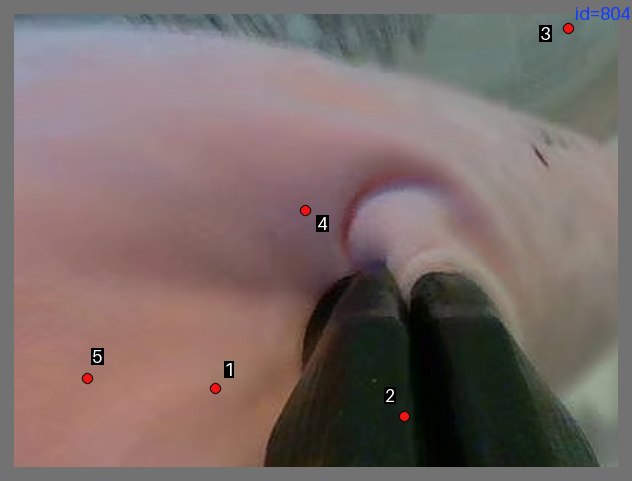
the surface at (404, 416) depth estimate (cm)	6.1
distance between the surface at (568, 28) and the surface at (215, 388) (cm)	85.3
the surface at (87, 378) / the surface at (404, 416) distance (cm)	5.4
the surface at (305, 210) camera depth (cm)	11.9
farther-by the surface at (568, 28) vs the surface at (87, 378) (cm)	71.4
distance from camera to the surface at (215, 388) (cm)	9.8
